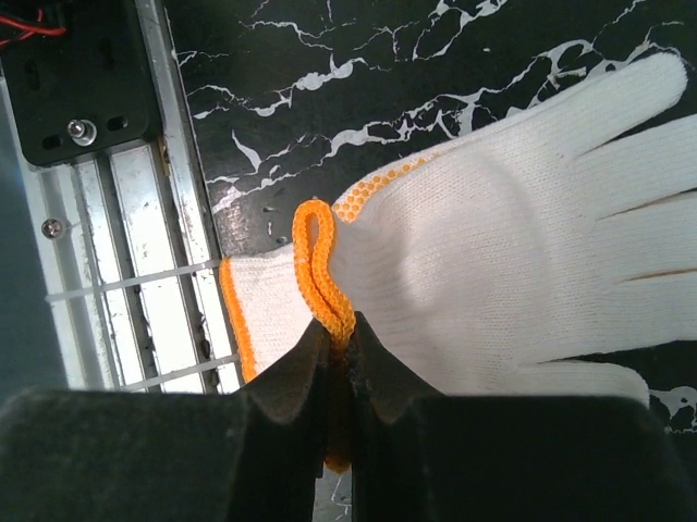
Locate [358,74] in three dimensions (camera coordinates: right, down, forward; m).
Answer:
(0.005, -0.093, 0.206)

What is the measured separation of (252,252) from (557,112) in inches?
6.04

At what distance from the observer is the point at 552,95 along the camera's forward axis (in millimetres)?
197

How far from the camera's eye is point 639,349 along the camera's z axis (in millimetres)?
194

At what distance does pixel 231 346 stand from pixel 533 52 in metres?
0.20

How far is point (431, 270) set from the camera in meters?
0.18

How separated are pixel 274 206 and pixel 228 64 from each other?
0.07 meters

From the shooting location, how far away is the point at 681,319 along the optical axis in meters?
0.18

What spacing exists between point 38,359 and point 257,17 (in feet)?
0.68

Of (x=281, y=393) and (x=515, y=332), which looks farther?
(x=515, y=332)

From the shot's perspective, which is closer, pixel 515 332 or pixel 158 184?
pixel 515 332

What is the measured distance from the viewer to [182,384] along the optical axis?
0.21 metres

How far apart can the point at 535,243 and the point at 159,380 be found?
0.19 metres

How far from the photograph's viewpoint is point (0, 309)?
221mm

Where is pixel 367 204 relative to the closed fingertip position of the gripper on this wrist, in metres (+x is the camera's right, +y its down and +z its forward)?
(0.010, -0.046, 0.034)

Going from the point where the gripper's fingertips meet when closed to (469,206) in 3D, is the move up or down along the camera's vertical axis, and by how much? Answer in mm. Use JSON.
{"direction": "up", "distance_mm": 45}

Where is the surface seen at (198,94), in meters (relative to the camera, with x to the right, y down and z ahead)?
(-0.076, -0.086, 0.213)

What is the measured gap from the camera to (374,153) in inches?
8.08

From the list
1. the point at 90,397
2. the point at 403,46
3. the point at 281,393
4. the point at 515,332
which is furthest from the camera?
the point at 403,46

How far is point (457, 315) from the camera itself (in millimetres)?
182

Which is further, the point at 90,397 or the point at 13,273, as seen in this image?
the point at 13,273

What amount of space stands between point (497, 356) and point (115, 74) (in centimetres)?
22.3

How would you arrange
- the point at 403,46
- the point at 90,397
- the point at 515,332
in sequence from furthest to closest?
the point at 403,46 → the point at 515,332 → the point at 90,397

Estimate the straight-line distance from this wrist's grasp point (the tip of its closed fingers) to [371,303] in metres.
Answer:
0.03

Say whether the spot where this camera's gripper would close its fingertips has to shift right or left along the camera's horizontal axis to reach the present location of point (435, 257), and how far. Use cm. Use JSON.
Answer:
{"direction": "right", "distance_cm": 3.9}

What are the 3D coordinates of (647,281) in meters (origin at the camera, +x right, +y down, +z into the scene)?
(0.124, 0.006, 0.175)

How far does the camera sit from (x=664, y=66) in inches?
7.01
